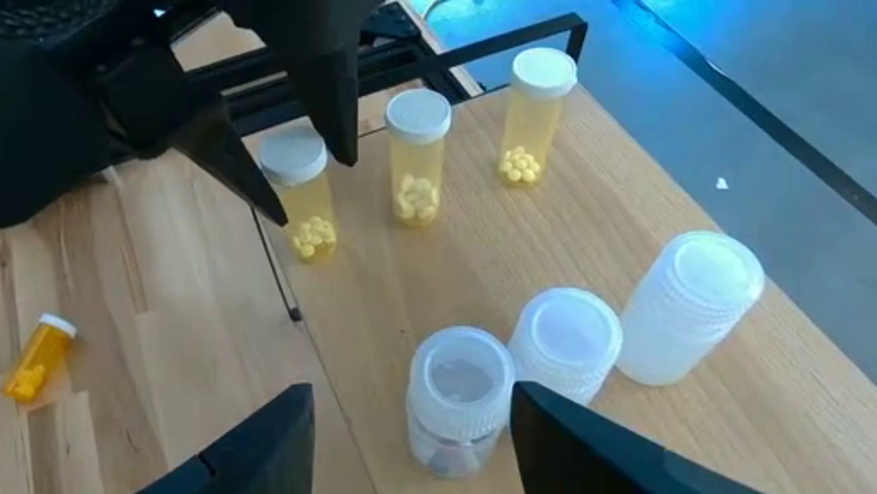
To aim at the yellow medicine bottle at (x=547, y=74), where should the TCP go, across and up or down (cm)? 6.4 centimeters right; 6.6 centimeters up
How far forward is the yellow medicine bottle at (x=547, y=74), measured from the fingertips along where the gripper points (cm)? ~15.7 centimeters
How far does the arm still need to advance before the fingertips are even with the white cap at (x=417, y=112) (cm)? ~14.5 centimeters
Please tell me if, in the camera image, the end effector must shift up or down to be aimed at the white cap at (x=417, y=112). Up
